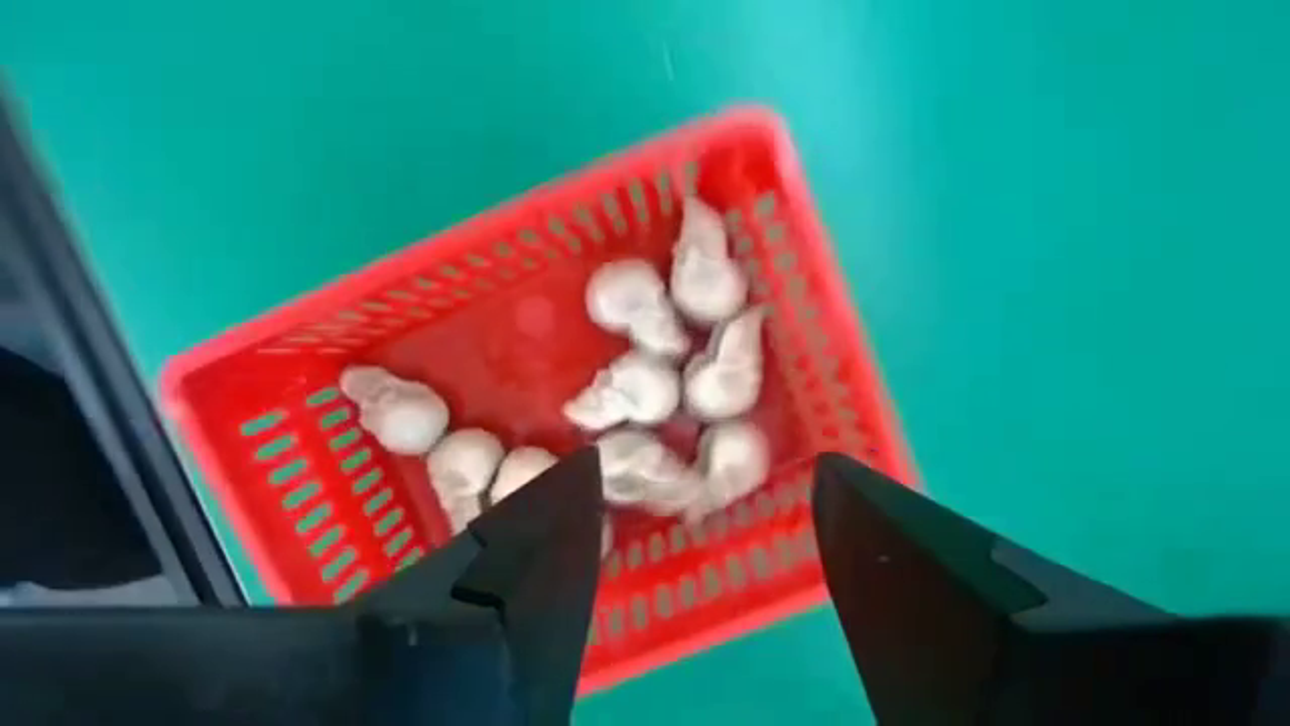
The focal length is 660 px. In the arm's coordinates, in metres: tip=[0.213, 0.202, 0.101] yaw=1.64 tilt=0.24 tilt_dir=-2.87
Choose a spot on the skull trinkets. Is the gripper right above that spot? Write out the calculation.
Skull trinkets: pixel (641, 388)
Going straight down, the gripper lands at: (705, 407)
Offset right in the image ≈ -0.017 m
Offset up in the image ≈ 0.005 m
Image right, in the arm's axes = (cos(yaw), sin(yaw)) = (cos(1.64), sin(1.64)) = (-0.069, 0.998)
Image up, in the arm's axes = (-sin(yaw), cos(yaw)) = (-0.998, -0.069)
Move = offset right * image right + offset up * image up = -0.017 * (-0.069, 0.998) + 0.005 * (-0.998, -0.069) = (-0.004, -0.017) m
Goal = tip + move = (0.213, 0.202) + (-0.004, -0.017) = (0.209, 0.185) m
Length of the move = sqrt((-0.004)^2 + (-0.017)^2) = 0.017 m
Lined up (within 0.02 m)? 0.017 < 0.02, so yes
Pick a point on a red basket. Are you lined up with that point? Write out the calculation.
Red basket: pixel (484, 243)
Going straight down, the gripper lands at: (705, 407)
Offset right in the image ≈ -0.046 m
Offset up in the image ≈ 0.040 m
Image right, in the arm's axes = (cos(yaw), sin(yaw)) = (cos(1.64), sin(1.64)) = (-0.069, 0.998)
Image up, in the arm's axes = (-sin(yaw), cos(yaw)) = (-0.998, -0.069)
Move = offset right * image right + offset up * image up = -0.046 * (-0.069, 0.998) + 0.040 * (-0.998, -0.069) = (-0.037, -0.049) m
Goal = tip + move = (0.213, 0.202) + (-0.037, -0.049) = (0.176, 0.153) m
Length of the move = sqrt((-0.037)^2 + (-0.049)^2) = 0.061 m
Lined up (within 0.02 m)? 0.061 >= 0.02, so no
